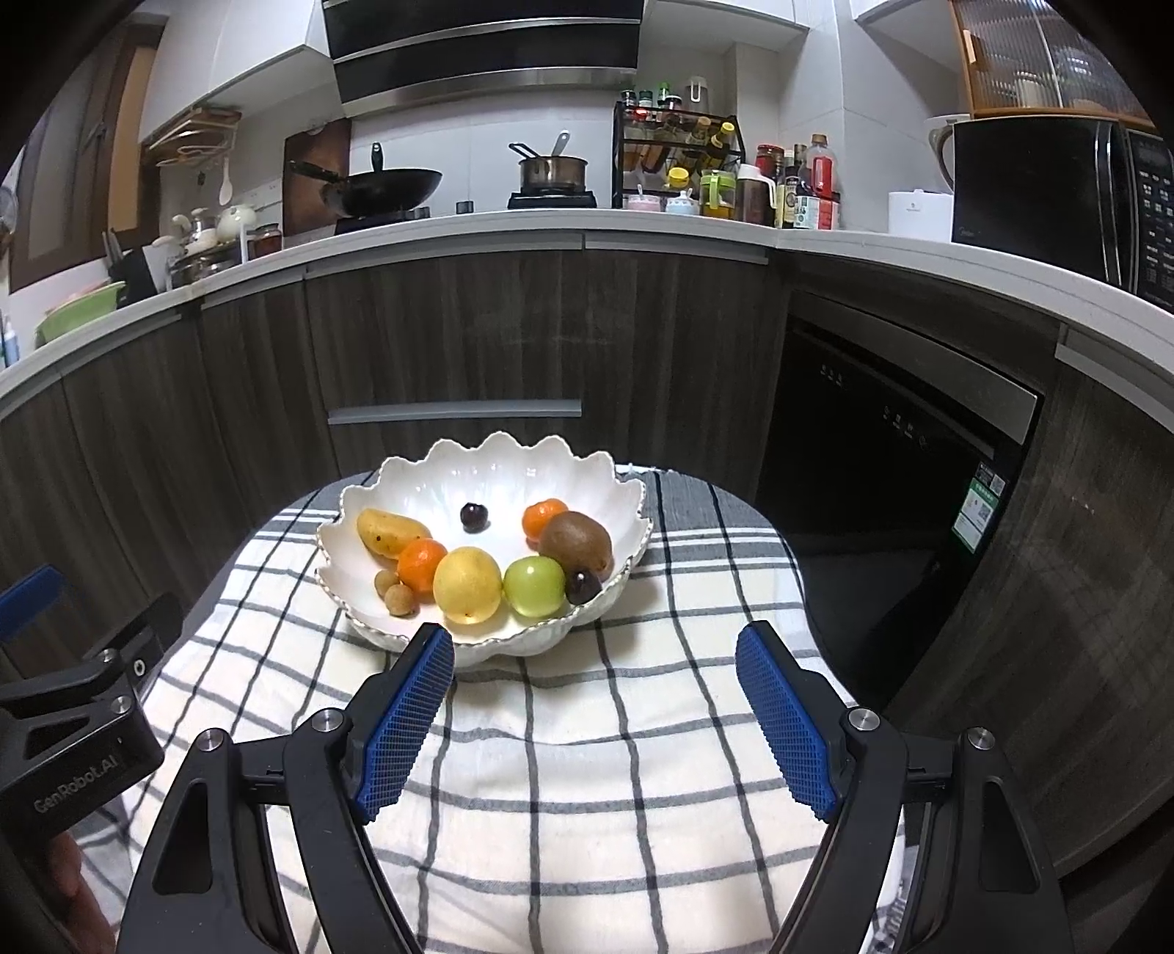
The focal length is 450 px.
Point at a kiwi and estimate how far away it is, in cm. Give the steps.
Pixel: (572, 538)
Endpoints: (544, 528), (611, 561)
Span in the image = √((611 − 544)² + (561 − 528)²) = 75 px
True span ≈ 6.0 cm
Distance = focal length × true span / span in the image = 450 × 6.0 / 75 = 36.0 cm
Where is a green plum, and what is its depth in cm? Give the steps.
Pixel: (536, 581)
Endpoints: (503, 587), (564, 587)
Span in the image = 564 − 503 = 61 px
True span ≈ 4.5 cm
Distance = focal length × true span / span in the image = 450 × 4.5 / 61 = 33.2 cm
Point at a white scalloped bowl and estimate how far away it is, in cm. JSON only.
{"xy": [503, 475], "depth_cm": 47.2}
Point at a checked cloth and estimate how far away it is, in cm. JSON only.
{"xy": [596, 796], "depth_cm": 22.8}
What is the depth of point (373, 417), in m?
0.899
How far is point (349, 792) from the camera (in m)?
0.057
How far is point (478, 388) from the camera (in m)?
0.884
